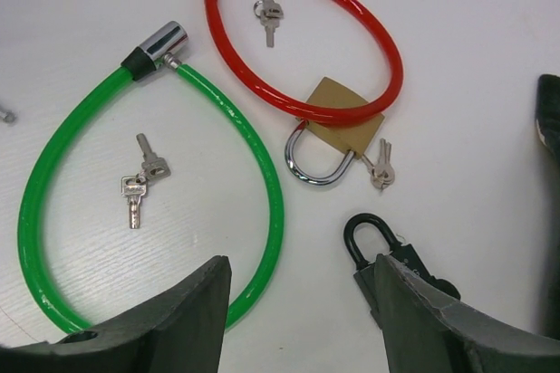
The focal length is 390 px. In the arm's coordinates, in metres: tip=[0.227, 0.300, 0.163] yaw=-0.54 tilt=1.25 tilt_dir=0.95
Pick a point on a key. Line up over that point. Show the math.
Key: at (134, 183)
Spot straight below the gripper: (252, 310)
Error right in the image ~ -0.095 m
Error up in the image ~ 0.090 m
Image right, in the arm's axes = (cos(yaw), sin(yaw)) = (cos(-0.54), sin(-0.54)) = (0.858, -0.514)
Image up, in the arm's axes = (-sin(yaw), cos(yaw)) = (0.514, 0.858)
Move = error right * image right + error up * image up = -0.095 * (0.858, -0.514) + 0.090 * (0.514, 0.858) = (-0.035, 0.126) m
Goal = tip + move = (0.227, 0.300) + (-0.035, 0.126) = (0.192, 0.426) m
Length of the move = sqrt((-0.035)**2 + 0.126**2) = 0.131 m
Already lined up (within 0.02 m)? 0.131 >= 0.02, so no
